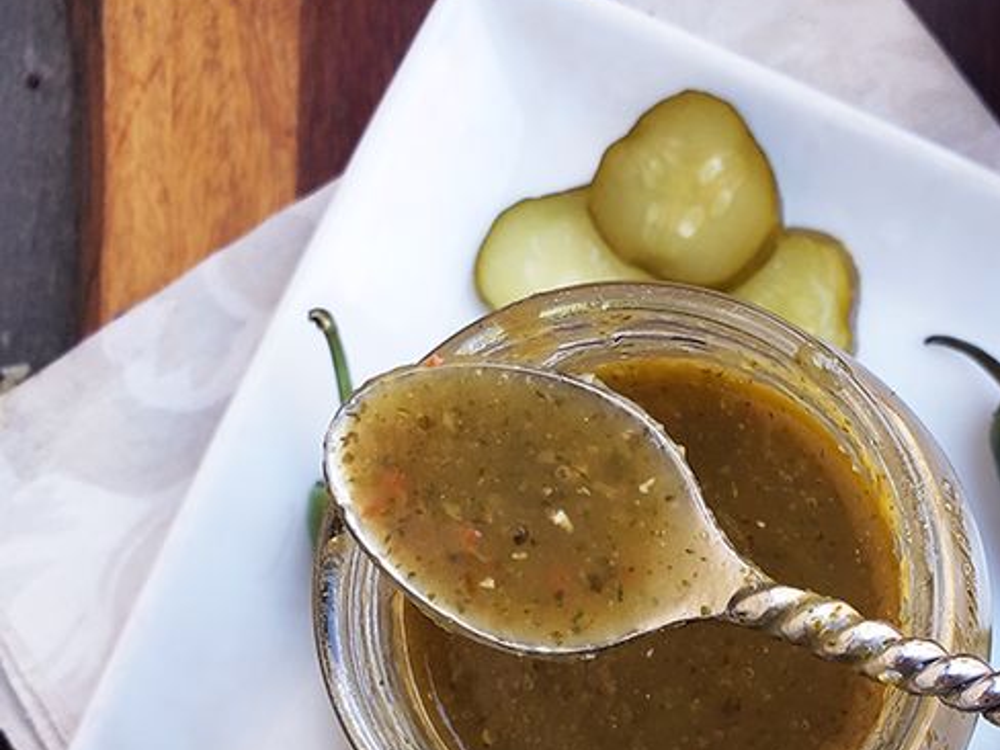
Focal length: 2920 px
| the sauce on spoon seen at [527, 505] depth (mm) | 325 |
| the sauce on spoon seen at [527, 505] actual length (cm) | 4.9 |
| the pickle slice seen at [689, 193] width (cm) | 2.5 |
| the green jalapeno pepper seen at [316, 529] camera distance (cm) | 38.2 |
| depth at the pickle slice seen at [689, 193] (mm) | 382 |
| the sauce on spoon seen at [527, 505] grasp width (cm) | 3.1 |
